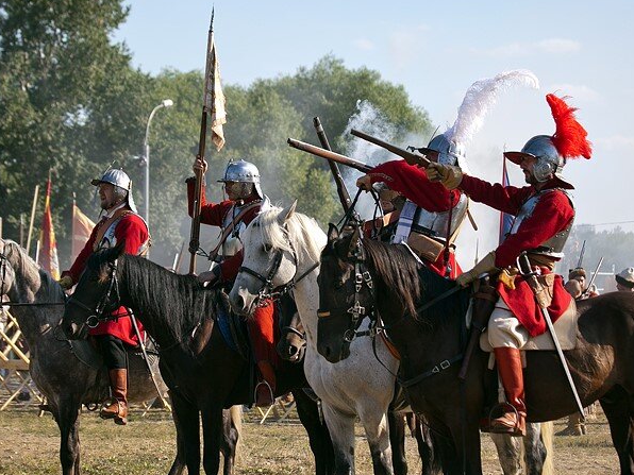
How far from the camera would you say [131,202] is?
1105cm

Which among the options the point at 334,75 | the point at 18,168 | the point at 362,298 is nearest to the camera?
the point at 362,298

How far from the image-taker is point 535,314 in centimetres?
785

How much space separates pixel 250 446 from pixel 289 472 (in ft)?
7.84

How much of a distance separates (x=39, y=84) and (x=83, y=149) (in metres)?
3.71

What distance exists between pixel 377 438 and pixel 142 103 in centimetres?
4666

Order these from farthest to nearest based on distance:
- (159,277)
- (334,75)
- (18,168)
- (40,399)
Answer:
1. (334,75)
2. (18,168)
3. (40,399)
4. (159,277)

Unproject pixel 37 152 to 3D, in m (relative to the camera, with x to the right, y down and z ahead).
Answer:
(-13.12, -4.00, 52.01)

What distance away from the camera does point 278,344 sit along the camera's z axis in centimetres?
909

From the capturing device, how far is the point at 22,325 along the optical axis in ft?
36.4

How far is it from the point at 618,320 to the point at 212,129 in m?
4.73

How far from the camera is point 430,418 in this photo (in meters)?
7.91

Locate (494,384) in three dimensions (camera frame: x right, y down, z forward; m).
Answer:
(1.25, 1.03, 7.86)

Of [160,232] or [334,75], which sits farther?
[334,75]

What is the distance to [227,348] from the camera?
9808 millimetres

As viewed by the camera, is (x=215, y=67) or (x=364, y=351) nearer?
(x=364, y=351)

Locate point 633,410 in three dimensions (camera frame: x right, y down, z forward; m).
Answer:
(2.39, 1.31, 8.47)

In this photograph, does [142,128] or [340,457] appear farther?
[142,128]

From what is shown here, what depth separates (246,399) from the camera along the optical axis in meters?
9.93

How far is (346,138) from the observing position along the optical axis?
3905 cm

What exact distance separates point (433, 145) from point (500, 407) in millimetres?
2875

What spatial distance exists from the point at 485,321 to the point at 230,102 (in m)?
69.5

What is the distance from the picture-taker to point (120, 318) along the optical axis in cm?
1066
